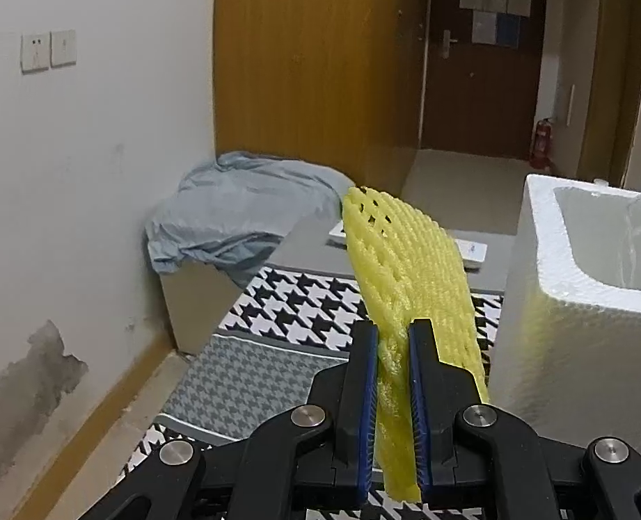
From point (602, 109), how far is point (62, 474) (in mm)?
3269

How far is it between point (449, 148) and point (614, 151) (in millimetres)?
1740

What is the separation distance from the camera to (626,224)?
249 millimetres

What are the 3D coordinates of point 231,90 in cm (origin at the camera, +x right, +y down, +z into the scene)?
(-34.7, -61.6, 147.8)

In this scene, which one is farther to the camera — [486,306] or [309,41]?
[309,41]

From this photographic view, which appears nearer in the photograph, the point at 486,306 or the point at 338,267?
the point at 486,306

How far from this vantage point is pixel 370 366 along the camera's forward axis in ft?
0.33

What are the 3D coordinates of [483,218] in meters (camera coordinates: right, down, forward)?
(0.981, -0.244, 2.452)

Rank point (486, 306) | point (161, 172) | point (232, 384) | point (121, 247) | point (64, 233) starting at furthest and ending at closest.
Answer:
point (161, 172) → point (121, 247) → point (64, 233) → point (486, 306) → point (232, 384)

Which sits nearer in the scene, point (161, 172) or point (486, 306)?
point (486, 306)

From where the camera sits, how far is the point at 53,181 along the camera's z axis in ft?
2.86

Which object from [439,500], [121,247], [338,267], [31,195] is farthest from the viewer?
[121,247]

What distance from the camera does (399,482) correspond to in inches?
4.11

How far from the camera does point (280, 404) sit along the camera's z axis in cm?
31.2

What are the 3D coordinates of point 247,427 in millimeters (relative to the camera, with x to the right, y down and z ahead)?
(-56, 122, 293)

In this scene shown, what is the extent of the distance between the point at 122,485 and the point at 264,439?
3.0 centimetres

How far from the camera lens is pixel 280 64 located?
1382mm

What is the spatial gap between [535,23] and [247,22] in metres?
2.95

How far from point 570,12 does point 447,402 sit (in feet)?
12.48

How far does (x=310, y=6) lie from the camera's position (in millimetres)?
1254

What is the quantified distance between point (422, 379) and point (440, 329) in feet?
0.14

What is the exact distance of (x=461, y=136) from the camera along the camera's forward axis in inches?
145.22

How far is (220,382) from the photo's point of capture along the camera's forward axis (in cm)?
33.4
